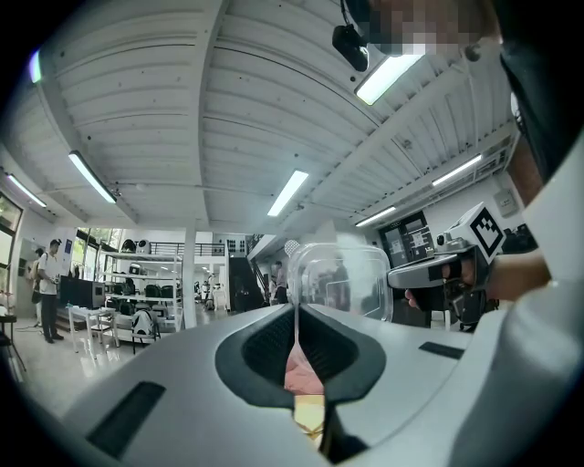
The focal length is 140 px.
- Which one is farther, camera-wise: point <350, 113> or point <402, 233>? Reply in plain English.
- Ranking point <350, 113> and point <402, 233> by depth, the farther comes out as point <402, 233>.
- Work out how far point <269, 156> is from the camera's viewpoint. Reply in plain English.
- The distance from the camera to point <269, 156> is 1.8 metres.
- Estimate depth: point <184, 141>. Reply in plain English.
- The distance from the camera to point <184, 141> is 1.2 metres.
